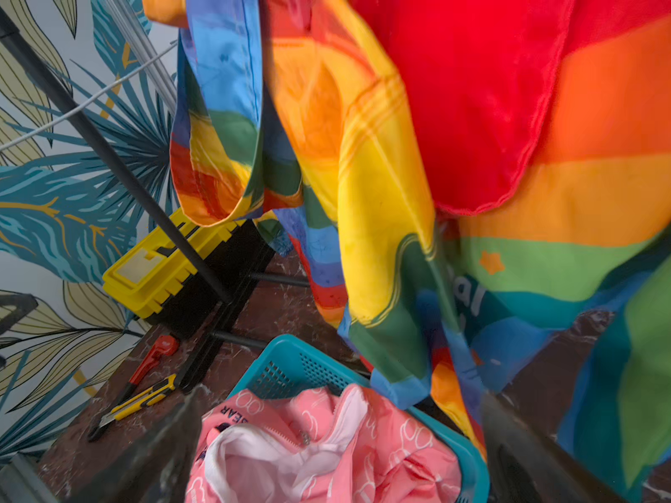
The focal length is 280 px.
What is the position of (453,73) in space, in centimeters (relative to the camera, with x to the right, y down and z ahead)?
(5.9, -8.2, 13.8)

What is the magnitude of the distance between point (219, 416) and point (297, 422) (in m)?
0.112

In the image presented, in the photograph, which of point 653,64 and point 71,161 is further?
point 71,161

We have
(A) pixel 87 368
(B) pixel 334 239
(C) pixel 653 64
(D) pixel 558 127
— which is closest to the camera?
(C) pixel 653 64

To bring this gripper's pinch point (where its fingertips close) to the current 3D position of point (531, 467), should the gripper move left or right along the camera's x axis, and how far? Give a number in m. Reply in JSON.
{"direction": "right", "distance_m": 0.048}

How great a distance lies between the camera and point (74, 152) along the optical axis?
0.602 meters

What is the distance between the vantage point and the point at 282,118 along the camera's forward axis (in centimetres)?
17.0

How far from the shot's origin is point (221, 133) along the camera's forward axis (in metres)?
0.236

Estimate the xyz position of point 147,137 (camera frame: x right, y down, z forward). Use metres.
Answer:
(-0.480, -0.273, 0.725)

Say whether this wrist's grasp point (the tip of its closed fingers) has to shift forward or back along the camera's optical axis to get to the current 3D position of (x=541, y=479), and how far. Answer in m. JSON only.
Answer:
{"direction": "back", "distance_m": 0.027}

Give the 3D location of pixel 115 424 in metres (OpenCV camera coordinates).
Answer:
(-0.449, 0.329, 0.587)

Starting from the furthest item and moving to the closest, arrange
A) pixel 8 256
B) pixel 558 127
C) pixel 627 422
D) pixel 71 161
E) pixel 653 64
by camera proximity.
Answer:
1. pixel 71 161
2. pixel 8 256
3. pixel 627 422
4. pixel 558 127
5. pixel 653 64

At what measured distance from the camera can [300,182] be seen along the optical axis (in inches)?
10.42

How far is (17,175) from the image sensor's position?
535 mm

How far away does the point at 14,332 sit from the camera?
565mm

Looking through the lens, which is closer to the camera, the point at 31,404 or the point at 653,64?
the point at 653,64

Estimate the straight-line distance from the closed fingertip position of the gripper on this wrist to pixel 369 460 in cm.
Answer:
30.0

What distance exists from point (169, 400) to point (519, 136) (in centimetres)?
71.5

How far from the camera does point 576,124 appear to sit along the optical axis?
11.0 centimetres

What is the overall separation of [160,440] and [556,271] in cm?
17.7

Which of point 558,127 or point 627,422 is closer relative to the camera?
point 558,127

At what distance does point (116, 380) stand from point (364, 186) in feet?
2.643

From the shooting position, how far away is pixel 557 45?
10.5 cm

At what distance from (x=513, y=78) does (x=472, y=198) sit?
1.99 inches

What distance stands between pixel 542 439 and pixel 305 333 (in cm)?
57.0

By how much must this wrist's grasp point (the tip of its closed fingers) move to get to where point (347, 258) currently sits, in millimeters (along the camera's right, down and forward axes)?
(4, -46, 41)

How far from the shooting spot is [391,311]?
0.155 m
